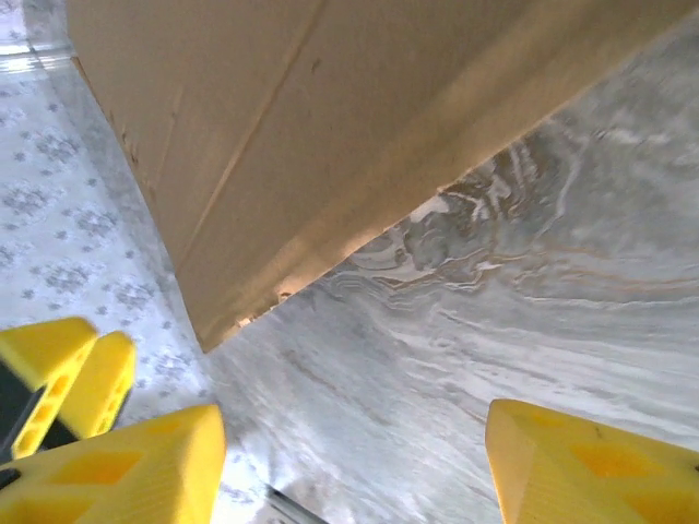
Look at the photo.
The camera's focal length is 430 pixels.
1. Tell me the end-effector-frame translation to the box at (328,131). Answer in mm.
left by 6mm, then up by 57mm, then forward by 38mm
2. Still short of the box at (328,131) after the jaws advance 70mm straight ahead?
no
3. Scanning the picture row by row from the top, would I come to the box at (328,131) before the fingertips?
yes
